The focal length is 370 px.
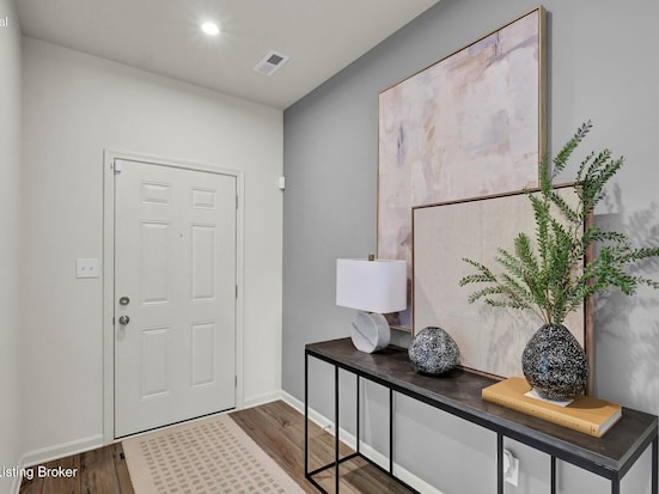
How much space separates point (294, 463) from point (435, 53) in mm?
2437

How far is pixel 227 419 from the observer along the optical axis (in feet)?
9.34

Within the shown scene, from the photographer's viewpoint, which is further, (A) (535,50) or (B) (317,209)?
(B) (317,209)

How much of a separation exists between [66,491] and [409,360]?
6.44 feet

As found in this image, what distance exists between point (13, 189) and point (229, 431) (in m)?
1.98

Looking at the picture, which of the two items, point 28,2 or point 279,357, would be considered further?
point 279,357

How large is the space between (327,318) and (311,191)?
972 mm

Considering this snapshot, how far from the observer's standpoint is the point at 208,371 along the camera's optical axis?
114 inches

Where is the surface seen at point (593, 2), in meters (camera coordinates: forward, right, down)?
(1.35, 0.96, -0.88)

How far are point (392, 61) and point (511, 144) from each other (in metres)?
0.98

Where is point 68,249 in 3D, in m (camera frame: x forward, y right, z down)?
(2.37, -1.64, 0.02)

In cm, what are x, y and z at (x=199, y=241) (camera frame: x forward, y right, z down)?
(285, -99, -5)

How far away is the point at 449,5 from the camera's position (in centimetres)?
186

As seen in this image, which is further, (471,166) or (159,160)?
(159,160)

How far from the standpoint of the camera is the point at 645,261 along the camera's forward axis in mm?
1231

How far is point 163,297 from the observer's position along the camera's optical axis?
2707mm

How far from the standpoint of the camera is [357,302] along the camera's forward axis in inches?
74.2

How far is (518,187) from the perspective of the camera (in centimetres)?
154

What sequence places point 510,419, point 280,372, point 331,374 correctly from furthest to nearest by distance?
1. point 280,372
2. point 331,374
3. point 510,419

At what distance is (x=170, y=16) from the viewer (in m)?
2.05

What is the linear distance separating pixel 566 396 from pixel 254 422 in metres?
2.23

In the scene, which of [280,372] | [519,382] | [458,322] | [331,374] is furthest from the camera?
[280,372]

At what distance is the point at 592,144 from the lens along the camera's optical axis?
1.35m
